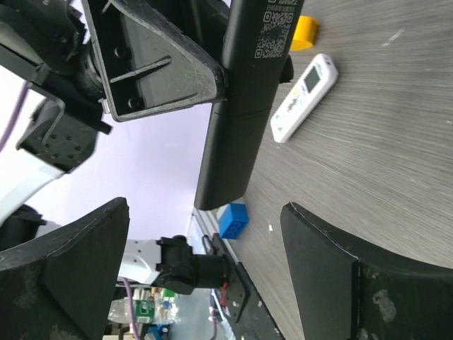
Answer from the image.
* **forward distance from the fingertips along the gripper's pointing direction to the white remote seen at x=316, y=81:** 24.6 cm
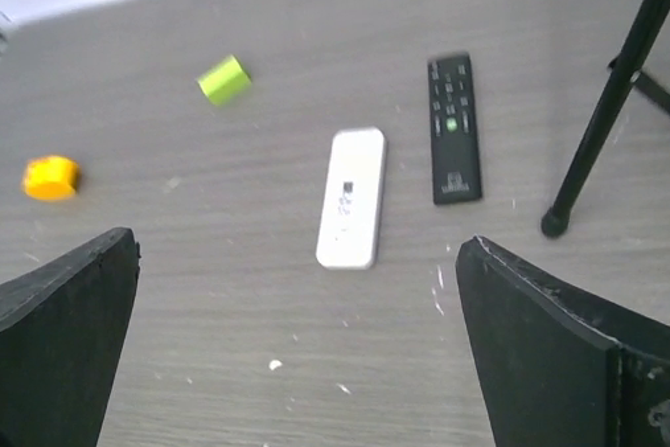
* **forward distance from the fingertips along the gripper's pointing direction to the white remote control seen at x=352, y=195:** 22.8 cm
